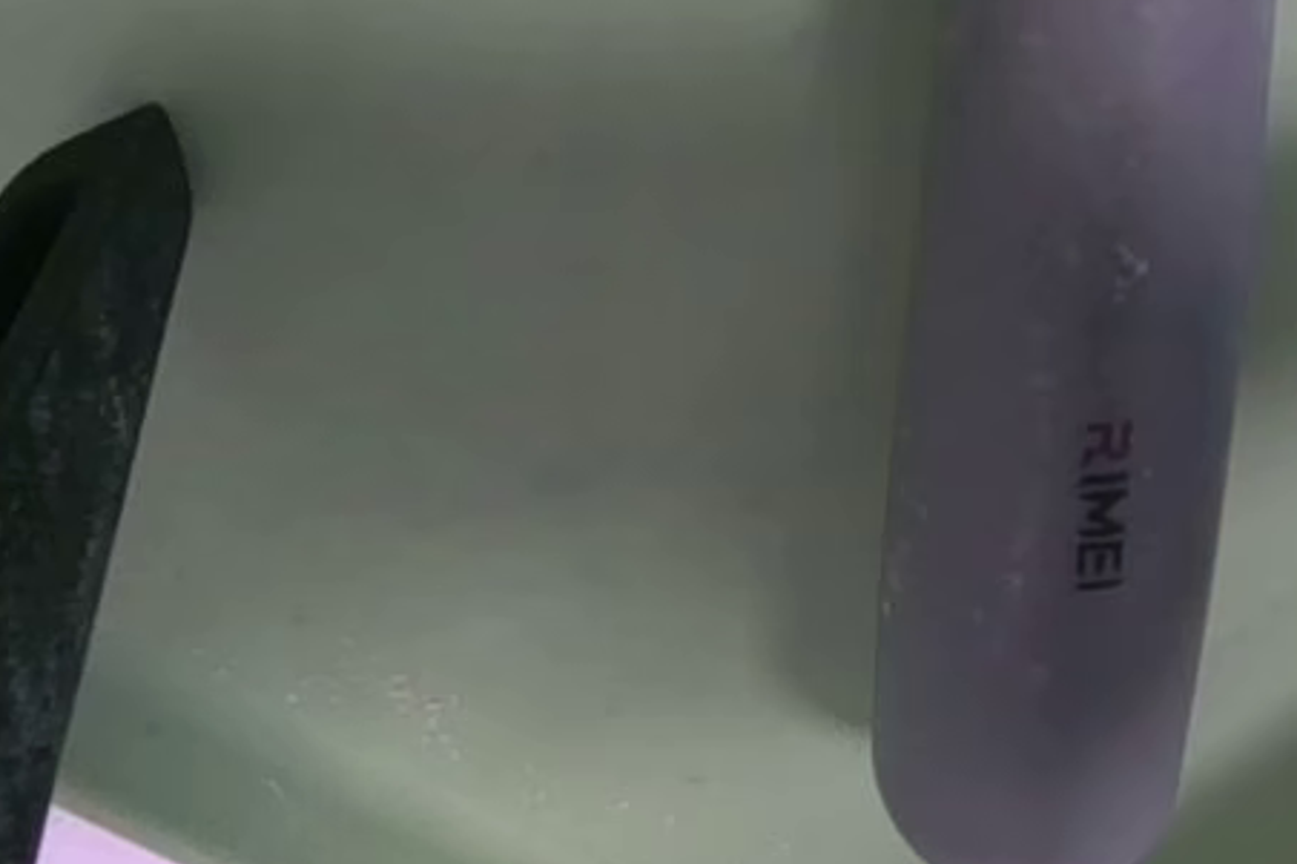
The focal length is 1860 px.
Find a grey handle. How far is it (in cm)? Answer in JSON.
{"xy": [1094, 167], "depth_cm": 10.1}
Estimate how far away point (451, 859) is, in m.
0.162
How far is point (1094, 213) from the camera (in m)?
0.102
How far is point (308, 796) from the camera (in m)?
0.157
